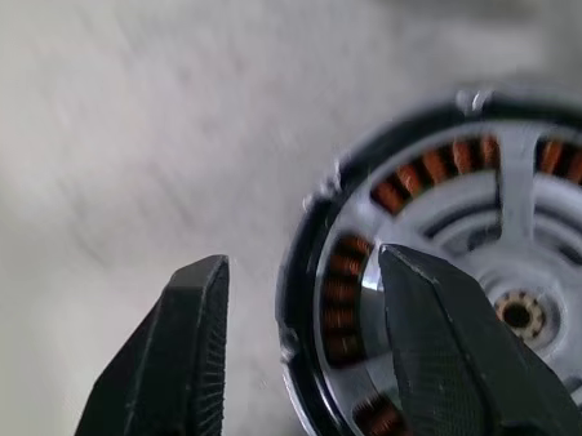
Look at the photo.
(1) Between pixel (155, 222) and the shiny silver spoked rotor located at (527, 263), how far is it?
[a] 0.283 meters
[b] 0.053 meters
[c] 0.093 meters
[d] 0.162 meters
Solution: c
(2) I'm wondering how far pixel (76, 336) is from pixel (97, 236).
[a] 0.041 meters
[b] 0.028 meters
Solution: b
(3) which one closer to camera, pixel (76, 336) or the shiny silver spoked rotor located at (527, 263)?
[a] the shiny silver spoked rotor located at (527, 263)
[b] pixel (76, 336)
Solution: a
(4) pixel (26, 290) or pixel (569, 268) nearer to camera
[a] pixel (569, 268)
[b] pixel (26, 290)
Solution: a
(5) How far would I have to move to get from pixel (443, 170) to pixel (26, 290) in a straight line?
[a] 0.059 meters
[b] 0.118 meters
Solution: b
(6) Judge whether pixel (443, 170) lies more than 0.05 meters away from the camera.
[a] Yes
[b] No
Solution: a
